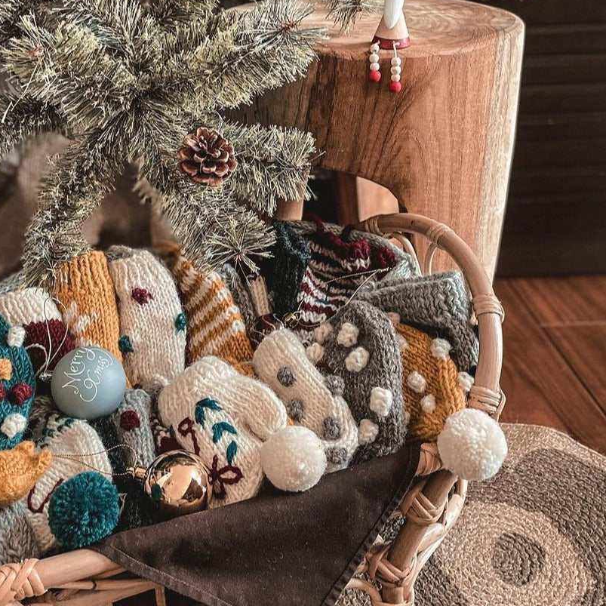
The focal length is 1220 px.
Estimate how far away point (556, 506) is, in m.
1.232
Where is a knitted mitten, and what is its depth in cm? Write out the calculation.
Location: (365, 374)
Endpoints: (348, 303), (388, 453)
Apparent size = √((388 - 348)² + (453 - 303)²) = 155 px
Physical size ≈ 13.4 cm
Distance = focal length · physical size / apparent size = 1220 · 13.4 / 155 = 105.5 cm
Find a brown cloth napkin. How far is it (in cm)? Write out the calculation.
Location: (274, 549)
Endpoints: (136, 574), (407, 489)
Apparent size = √((407 - 136)² + (574 - 489)²) = 284 px
Physical size ≈ 22.9 cm
Distance = focal length · physical size / apparent size = 1220 · 22.9 / 284 = 98.4 cm
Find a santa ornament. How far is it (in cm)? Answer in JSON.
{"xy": [392, 28], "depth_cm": 110.5}
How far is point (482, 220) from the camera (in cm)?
125.0
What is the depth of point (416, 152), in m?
1.168
